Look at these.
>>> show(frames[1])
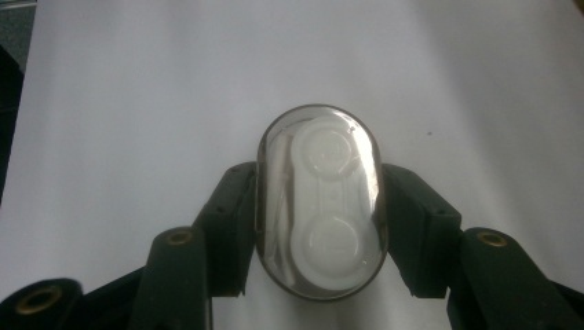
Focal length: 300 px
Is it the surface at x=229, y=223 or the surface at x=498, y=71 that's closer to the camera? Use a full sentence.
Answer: Between the surface at x=498, y=71 and the surface at x=229, y=223, the nearer to the camera turns out to be the surface at x=229, y=223.
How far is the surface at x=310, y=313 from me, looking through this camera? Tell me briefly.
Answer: The surface at x=310, y=313 is at a depth of 109 mm.
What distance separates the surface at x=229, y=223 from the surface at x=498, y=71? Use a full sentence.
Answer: The vector from the surface at x=229, y=223 to the surface at x=498, y=71 has a length of 158 mm.
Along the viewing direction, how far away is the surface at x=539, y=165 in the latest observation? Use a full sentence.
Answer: The distance between the lens and the surface at x=539, y=165 in the latest observation is 131 mm.
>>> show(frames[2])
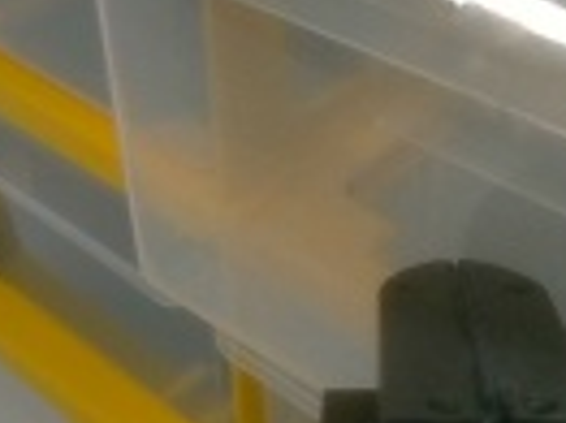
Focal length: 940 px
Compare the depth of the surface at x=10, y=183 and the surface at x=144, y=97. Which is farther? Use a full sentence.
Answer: Comparing how far the surface at x=10, y=183 and the surface at x=144, y=97 are from the camera, the farther is the surface at x=10, y=183.
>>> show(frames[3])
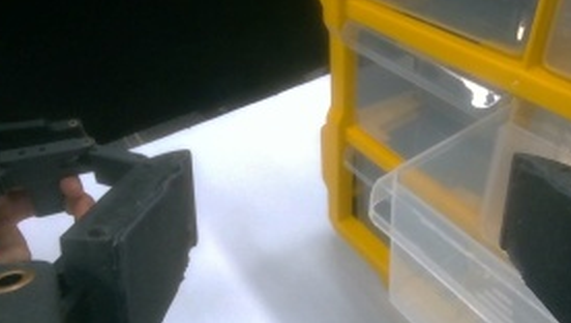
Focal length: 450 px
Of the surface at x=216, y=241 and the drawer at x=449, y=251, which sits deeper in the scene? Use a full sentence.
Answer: Between the surface at x=216, y=241 and the drawer at x=449, y=251, the one lying at greater depth is the surface at x=216, y=241.
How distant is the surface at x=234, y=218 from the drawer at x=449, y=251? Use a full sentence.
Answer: The distance of the drawer at x=449, y=251 from the surface at x=234, y=218 is about 307 mm.
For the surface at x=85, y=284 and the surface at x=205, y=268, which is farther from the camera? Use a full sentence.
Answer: Of the two, the surface at x=85, y=284 and the surface at x=205, y=268, the farther is the surface at x=205, y=268.
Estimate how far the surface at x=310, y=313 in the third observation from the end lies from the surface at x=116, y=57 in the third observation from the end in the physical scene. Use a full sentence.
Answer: Between the surface at x=116, y=57 in the third observation from the end and the surface at x=310, y=313 in the third observation from the end, the distance is 151 mm.
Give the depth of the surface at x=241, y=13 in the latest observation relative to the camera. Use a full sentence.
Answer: The surface at x=241, y=13 in the latest observation is at a depth of 527 mm.
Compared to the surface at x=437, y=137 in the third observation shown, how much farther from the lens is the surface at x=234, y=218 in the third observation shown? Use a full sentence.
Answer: Taking the surface at x=437, y=137 in the third observation shown as the reference, the surface at x=234, y=218 in the third observation shown is farther away by 173 mm.
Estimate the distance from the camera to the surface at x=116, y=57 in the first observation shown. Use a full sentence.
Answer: By my estimate, the surface at x=116, y=57 in the first observation shown is 151 mm from the camera.
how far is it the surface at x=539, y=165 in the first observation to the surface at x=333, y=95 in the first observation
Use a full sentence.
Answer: Measured point to point, the surface at x=539, y=165 in the first observation and the surface at x=333, y=95 in the first observation are 96 mm apart.
